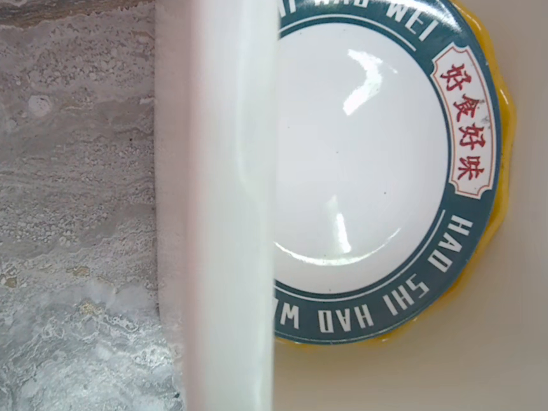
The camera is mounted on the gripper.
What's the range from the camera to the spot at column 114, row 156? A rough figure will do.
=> 22 centimetres
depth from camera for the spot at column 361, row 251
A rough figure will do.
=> 24 centimetres
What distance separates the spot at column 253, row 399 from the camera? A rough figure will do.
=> 7 centimetres
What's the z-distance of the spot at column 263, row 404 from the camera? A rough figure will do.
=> 7 centimetres
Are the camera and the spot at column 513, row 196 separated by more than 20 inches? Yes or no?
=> No
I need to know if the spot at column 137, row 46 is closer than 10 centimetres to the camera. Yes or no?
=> No
